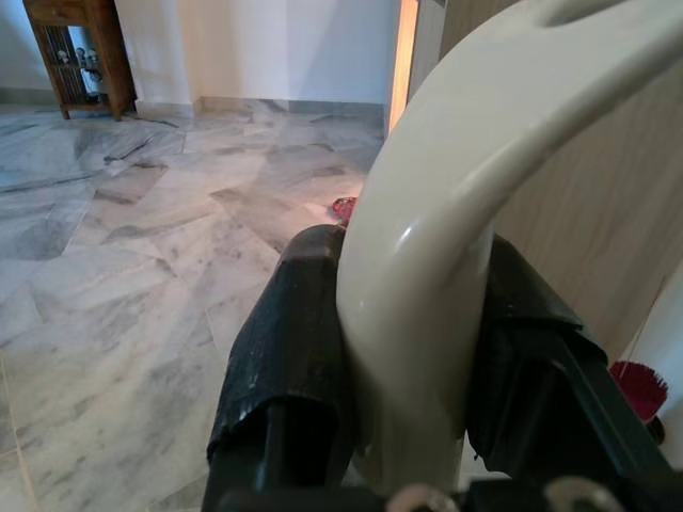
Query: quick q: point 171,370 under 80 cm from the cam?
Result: No
